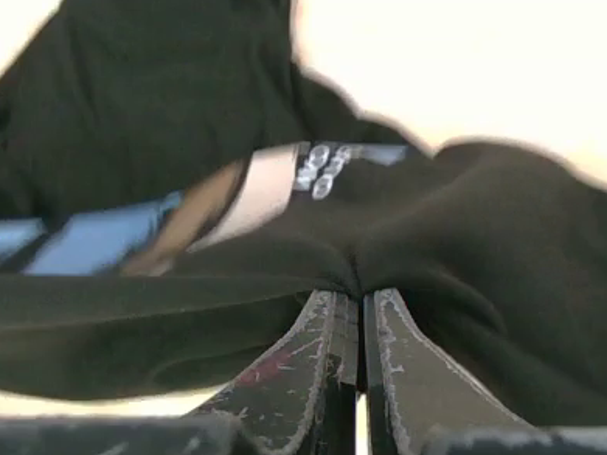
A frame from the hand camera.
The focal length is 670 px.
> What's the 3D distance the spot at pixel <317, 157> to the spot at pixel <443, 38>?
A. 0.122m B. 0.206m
A
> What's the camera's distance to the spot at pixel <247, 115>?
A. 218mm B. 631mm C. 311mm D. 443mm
D
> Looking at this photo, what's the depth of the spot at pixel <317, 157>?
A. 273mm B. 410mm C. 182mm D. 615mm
B
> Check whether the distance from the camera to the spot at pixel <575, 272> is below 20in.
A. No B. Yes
B
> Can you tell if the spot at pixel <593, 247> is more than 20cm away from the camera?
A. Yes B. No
A
